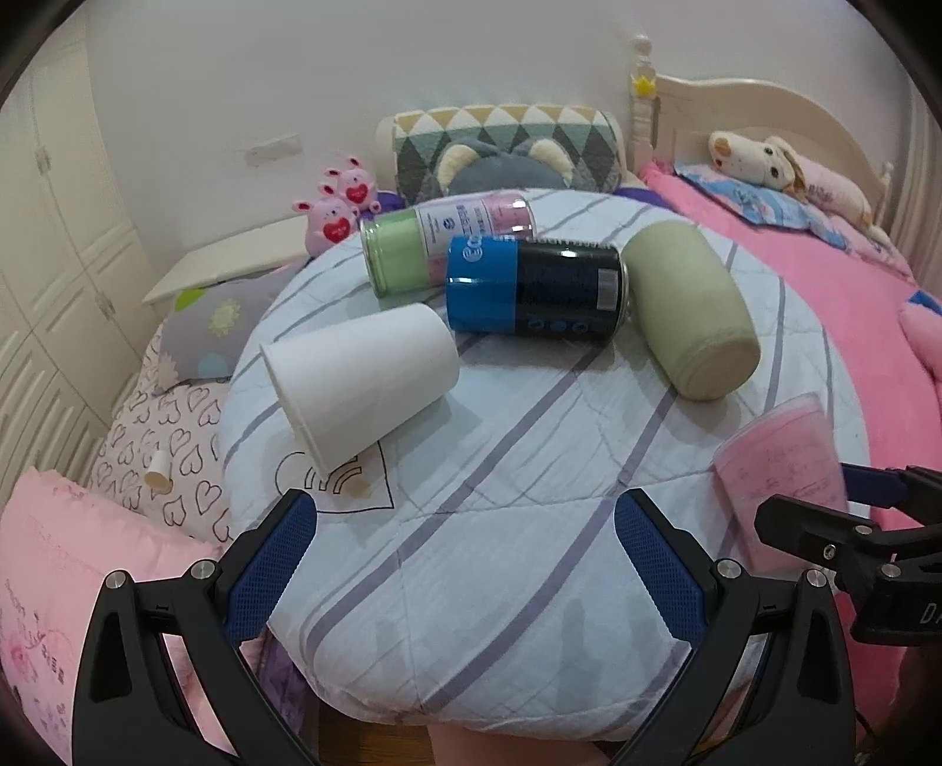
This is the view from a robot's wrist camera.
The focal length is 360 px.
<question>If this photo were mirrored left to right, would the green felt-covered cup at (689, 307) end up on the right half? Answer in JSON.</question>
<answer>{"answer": "no"}</answer>
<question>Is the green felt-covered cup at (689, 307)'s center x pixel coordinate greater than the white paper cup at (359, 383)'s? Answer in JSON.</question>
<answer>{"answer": "yes"}</answer>
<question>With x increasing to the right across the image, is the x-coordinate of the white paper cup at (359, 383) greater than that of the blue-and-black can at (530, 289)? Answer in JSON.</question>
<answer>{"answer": "no"}</answer>
